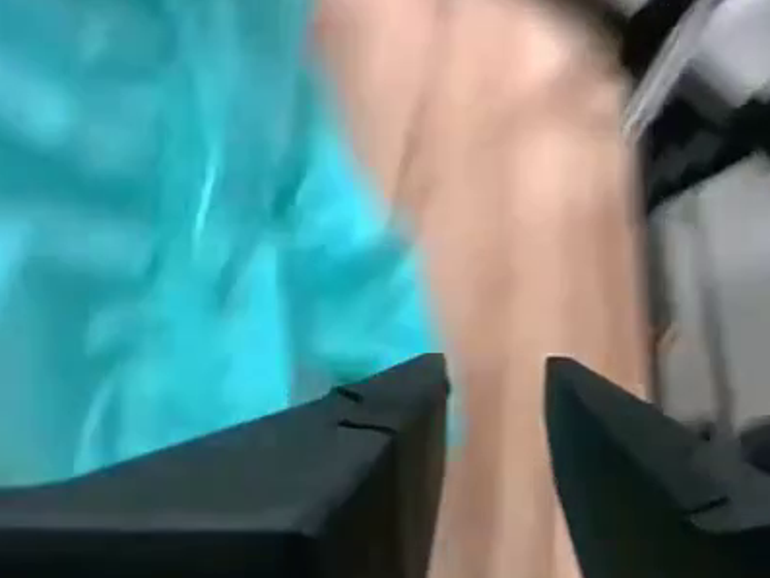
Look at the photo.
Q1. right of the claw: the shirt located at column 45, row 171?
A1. No.

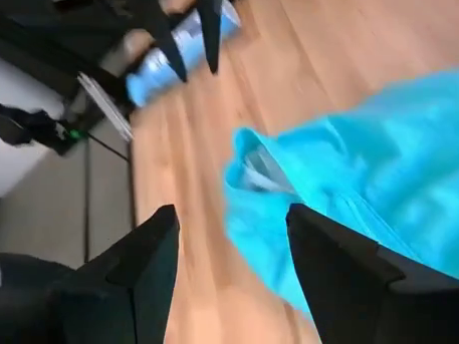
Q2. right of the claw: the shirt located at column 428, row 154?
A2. Yes.

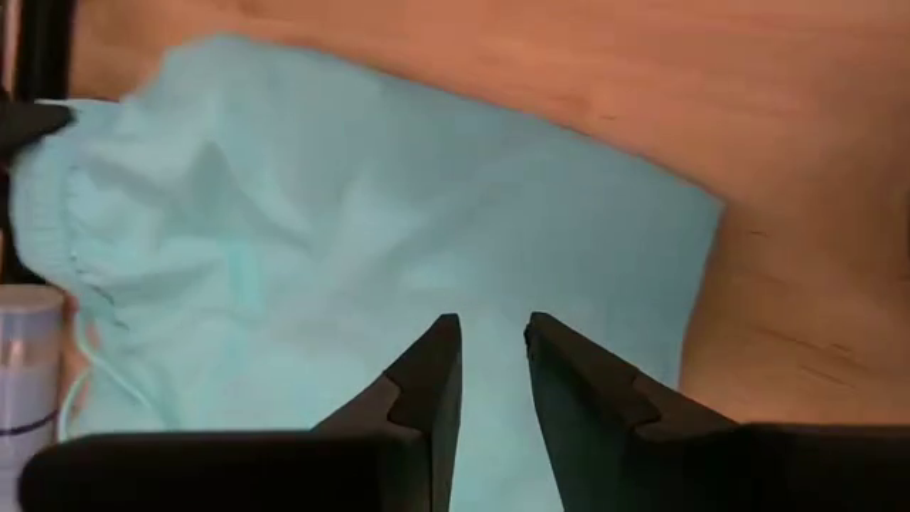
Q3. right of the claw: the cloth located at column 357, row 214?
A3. No.

